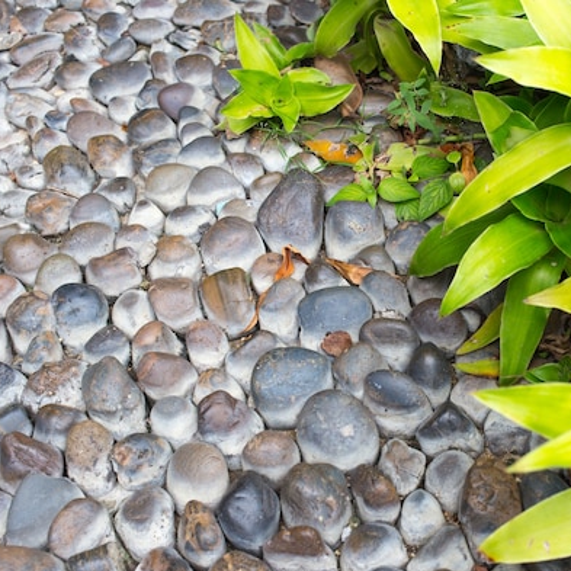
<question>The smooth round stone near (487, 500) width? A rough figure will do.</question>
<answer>It measures about 5 centimeters.</answer>
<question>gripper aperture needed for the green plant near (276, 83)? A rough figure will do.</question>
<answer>Just about 11 centimeters.</answer>
